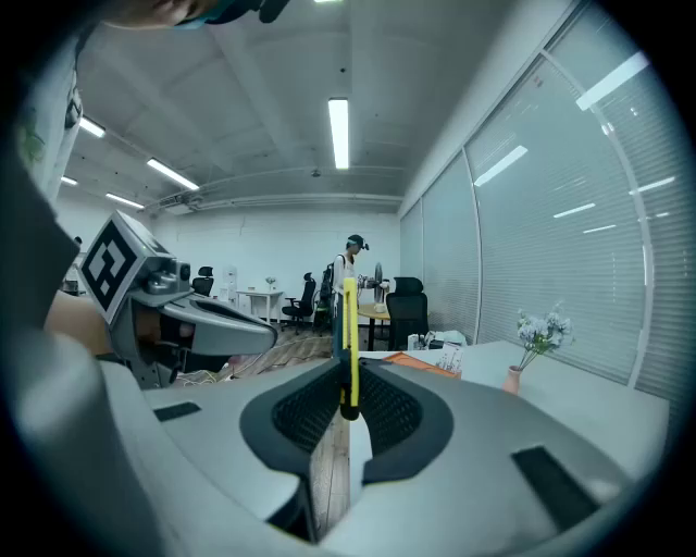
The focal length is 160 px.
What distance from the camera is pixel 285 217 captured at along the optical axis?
3.618 m

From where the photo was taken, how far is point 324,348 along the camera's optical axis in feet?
8.128

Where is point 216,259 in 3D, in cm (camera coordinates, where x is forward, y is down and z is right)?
(353.4, -42.3, -338.7)

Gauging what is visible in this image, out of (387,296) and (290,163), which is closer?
(387,296)

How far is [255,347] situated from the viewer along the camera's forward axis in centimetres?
12.6

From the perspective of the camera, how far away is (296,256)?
3579 mm

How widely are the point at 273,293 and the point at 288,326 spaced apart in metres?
0.818

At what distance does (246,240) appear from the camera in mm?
3576

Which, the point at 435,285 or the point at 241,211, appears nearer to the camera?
the point at 435,285

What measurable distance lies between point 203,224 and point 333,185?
3.756 metres

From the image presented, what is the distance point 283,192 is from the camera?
3.402 metres

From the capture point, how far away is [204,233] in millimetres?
3577

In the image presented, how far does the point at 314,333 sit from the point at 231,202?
358.0 centimetres

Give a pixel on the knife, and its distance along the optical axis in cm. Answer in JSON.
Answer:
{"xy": [348, 326], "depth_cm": 11.8}

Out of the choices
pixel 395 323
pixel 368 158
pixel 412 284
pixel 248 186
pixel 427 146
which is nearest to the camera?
pixel 395 323

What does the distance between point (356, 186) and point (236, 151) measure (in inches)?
106.15

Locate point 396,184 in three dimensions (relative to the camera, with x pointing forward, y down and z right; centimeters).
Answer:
(340.0, -210.2, 108.8)

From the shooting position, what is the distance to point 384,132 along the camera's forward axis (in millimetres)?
2146
